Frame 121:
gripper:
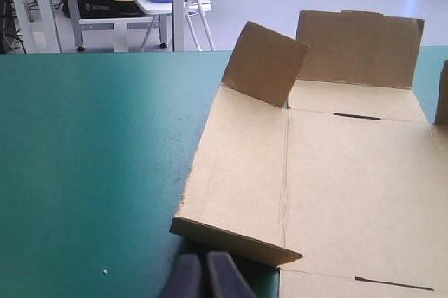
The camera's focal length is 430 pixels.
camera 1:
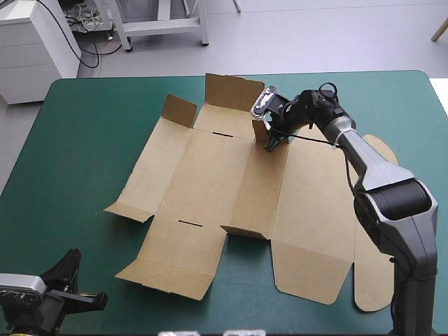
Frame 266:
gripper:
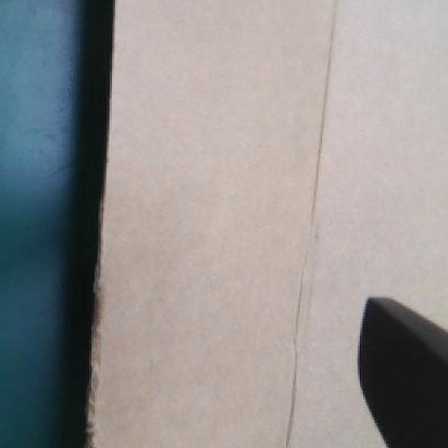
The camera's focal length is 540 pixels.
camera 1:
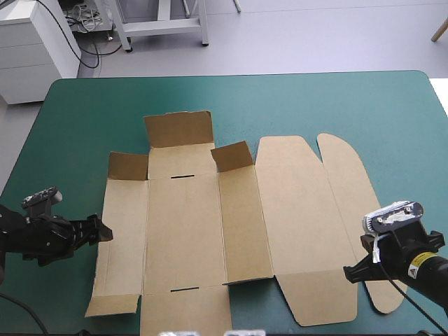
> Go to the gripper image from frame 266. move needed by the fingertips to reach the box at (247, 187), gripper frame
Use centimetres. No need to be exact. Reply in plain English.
Approximately 4 centimeters to the right, 0 centimeters up and 10 centimeters forward.
